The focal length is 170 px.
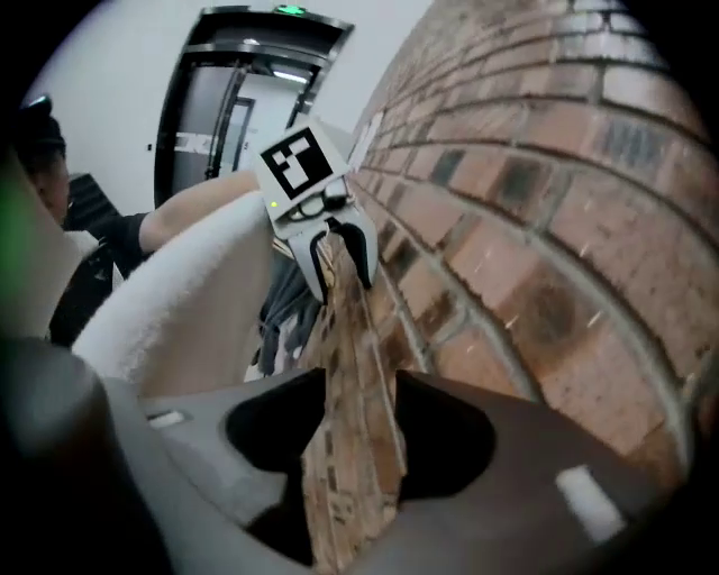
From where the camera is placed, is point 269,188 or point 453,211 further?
point 453,211

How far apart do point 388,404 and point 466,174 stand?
0.832 ft

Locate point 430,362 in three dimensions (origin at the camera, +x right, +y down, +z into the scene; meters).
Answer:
(0.060, 0.065, 0.132)

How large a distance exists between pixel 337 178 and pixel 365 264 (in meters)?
0.11

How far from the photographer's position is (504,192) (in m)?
0.10

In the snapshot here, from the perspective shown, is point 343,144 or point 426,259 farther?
point 343,144

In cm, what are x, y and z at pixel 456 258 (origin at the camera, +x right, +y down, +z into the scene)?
(8.3, -2.4, 13.5)

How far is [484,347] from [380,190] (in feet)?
1.15

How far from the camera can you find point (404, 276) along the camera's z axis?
0.20 meters

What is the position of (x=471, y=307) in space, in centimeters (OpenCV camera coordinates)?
(8.2, 1.6, 11.3)

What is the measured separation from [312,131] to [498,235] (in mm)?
173

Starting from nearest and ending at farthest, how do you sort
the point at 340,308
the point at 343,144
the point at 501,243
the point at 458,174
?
the point at 501,243
the point at 458,174
the point at 340,308
the point at 343,144

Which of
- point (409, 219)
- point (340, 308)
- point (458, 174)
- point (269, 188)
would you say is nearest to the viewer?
point (269, 188)

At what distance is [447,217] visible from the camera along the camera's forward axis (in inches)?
6.03

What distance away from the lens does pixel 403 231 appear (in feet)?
0.72

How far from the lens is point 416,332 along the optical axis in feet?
0.52

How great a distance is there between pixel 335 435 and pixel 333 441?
0.060 feet

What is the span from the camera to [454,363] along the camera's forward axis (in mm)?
112

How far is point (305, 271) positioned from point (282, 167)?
0.373 feet

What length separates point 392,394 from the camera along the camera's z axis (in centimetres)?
15.9

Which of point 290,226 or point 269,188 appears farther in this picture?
point 290,226

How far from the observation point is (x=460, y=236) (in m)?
0.14

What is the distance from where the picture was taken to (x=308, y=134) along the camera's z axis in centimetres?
11.5
